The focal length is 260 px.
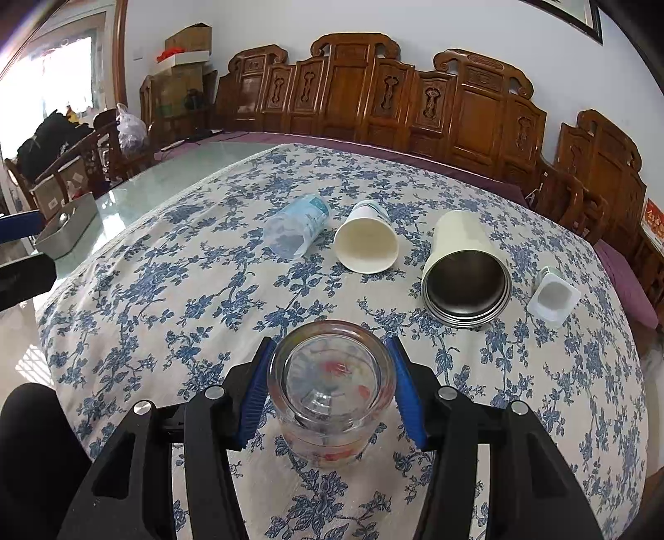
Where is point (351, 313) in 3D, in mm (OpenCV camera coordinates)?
(21, 33, 254)

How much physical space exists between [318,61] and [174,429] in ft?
5.46

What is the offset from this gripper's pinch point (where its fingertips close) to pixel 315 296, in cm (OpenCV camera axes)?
(-1.7, -1.9, 13.8)

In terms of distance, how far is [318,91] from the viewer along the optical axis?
46.25 inches

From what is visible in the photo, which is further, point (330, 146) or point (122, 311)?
point (330, 146)

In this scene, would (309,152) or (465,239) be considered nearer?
(465,239)

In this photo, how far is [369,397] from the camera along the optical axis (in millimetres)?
91

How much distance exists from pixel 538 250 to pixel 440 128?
3.113 feet

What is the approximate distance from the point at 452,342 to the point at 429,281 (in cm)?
6.7

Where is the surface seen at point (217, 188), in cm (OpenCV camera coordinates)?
(-23.2, -18.7, 46.5)

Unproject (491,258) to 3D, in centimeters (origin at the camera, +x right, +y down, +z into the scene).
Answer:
(15.5, -2.1, 21.1)

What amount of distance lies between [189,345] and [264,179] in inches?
14.98

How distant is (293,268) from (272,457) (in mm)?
204

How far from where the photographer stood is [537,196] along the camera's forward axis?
771 mm

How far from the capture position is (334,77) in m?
1.10

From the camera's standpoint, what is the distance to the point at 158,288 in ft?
0.86

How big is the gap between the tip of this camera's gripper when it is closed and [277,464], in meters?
0.10

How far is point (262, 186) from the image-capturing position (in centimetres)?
46.6

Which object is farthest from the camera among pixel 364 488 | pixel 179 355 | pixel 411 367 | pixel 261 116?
pixel 261 116

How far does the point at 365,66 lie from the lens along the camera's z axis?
1004mm

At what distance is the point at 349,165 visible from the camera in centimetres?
57.3

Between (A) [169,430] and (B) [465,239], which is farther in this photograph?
(B) [465,239]

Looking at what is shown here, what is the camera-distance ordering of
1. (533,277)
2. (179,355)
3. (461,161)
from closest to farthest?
(179,355), (533,277), (461,161)

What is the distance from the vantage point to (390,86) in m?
1.01

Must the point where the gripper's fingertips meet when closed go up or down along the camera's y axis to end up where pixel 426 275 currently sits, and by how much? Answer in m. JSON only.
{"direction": "up", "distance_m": 0.040}

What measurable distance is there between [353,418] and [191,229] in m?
0.38

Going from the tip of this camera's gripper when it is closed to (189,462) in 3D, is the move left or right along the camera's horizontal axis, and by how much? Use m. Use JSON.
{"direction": "left", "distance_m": 0.037}
